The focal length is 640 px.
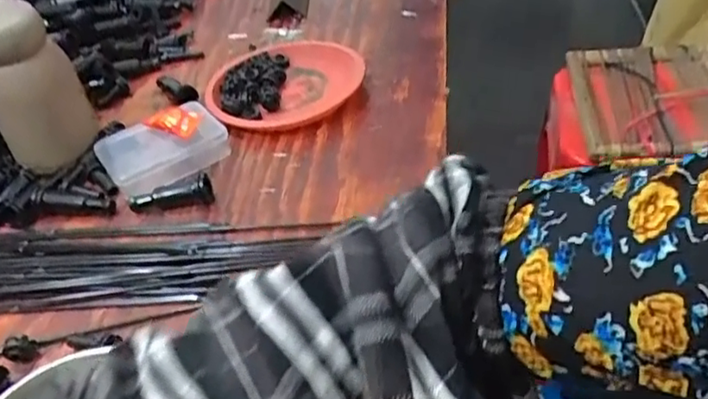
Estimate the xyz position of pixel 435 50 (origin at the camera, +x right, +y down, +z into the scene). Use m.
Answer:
(0.087, -0.159, 0.688)

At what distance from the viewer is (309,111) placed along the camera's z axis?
0.61 m

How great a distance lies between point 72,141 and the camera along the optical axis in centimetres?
59.3

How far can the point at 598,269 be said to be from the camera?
21.2 centimetres

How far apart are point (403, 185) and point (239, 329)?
28.6cm

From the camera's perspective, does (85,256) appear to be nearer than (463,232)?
No

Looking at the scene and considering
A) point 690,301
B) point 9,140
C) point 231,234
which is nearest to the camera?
point 690,301

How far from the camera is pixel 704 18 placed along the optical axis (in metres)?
1.42

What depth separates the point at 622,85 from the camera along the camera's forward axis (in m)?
1.04

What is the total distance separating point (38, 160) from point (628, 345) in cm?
53.1

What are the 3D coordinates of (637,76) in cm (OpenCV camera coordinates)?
(46.0, -20.0, 104.6)

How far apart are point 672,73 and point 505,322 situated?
104.9 centimetres

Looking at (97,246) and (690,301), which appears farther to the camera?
(97,246)

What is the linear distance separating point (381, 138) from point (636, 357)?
382 millimetres

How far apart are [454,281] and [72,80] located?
0.46m

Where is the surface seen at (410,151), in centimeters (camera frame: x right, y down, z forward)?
(4.8, -4.1, 55.1)

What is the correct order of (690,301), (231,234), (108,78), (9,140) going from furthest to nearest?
1. (108,78)
2. (9,140)
3. (231,234)
4. (690,301)

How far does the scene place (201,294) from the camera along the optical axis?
1.477 feet

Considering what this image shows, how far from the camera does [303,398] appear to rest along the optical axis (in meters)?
0.23

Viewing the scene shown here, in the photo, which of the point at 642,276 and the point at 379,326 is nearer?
the point at 642,276

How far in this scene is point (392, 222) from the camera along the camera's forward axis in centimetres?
27.0

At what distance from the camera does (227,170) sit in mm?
553

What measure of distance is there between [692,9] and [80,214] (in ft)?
4.53
